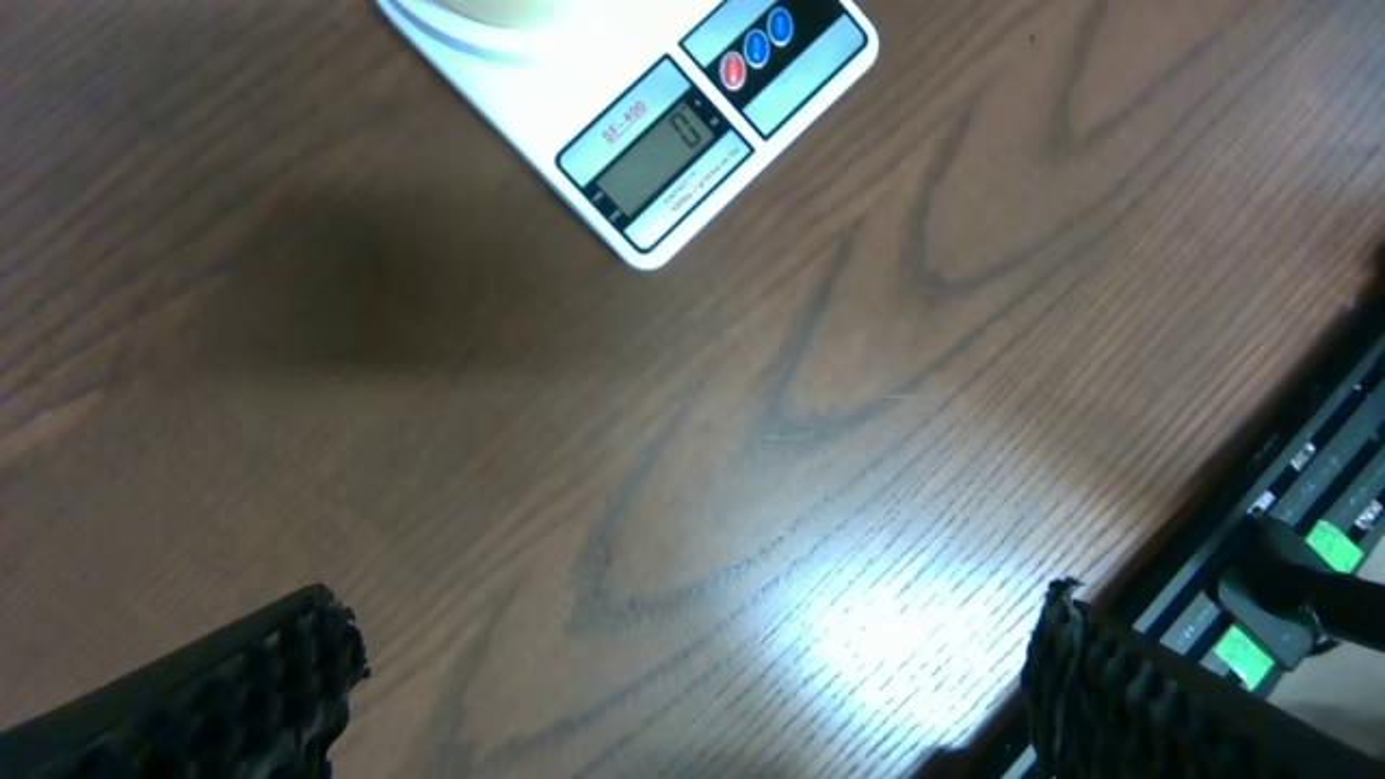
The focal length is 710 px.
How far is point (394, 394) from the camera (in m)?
0.303
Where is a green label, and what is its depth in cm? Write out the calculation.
Position in the image: (1238, 650)
Endpoints: (1223, 638), (1264, 676)
Apparent span = √((1264 - 1223)² + (676 - 638)²) = 56 px
Physical span ≈ 2.6 cm
Distance = focal length × physical span / apparent span = 710 × 2.6 / 56 = 33.0 cm
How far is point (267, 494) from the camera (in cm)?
29.8
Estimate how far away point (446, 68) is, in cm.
29.0
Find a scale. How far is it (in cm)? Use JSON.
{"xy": [652, 96], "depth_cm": 29.6}
